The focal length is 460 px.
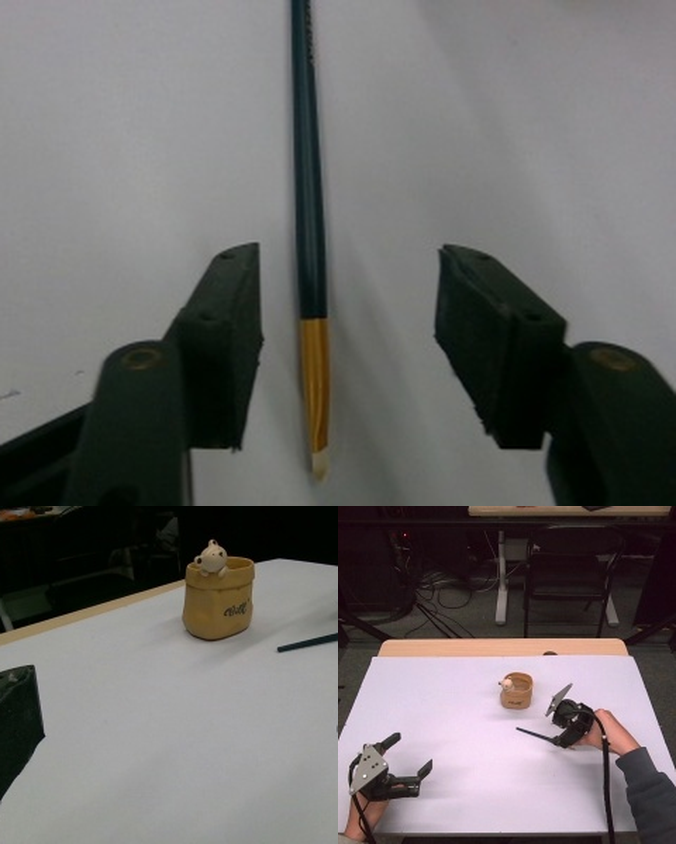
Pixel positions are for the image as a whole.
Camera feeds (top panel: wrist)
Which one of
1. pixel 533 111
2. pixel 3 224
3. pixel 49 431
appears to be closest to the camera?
pixel 49 431

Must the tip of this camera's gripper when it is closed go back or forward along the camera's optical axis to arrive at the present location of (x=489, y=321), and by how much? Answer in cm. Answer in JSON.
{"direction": "back", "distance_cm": 3.3}

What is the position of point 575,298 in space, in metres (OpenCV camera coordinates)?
(0.072, 0.014, 0.143)

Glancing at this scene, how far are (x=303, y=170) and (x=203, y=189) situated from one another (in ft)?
0.095

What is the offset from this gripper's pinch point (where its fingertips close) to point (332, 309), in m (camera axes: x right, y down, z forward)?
(-0.004, 0.010, 0.019)

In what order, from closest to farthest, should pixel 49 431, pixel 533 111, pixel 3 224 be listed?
pixel 49 431 < pixel 3 224 < pixel 533 111

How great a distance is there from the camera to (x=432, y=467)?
0.132m

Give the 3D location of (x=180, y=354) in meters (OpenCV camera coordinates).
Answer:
(-0.024, 0.015, 0.068)

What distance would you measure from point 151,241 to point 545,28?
0.459 ft

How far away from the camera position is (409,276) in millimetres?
136

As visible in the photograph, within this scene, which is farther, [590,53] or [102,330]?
[590,53]

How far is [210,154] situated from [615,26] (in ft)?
0.450

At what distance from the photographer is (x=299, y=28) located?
0.135m

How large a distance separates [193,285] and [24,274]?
4.6cm

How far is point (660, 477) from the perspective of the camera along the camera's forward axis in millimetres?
52

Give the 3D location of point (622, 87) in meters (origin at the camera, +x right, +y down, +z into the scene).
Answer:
(0.091, -0.053, 0.152)

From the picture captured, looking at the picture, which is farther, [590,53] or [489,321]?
[590,53]

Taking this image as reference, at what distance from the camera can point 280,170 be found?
0.134m

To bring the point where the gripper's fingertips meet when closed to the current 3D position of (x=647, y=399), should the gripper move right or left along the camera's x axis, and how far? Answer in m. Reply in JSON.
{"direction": "right", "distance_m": 0.039}

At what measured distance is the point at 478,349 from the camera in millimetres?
83

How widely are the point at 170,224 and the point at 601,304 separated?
13.1 cm

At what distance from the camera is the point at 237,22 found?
0.136 metres

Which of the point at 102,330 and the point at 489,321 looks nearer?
the point at 489,321

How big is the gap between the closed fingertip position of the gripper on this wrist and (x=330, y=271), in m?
0.021

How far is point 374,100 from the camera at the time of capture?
5.51 inches

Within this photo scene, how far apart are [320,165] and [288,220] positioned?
0.060 feet

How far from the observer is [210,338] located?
0.069m
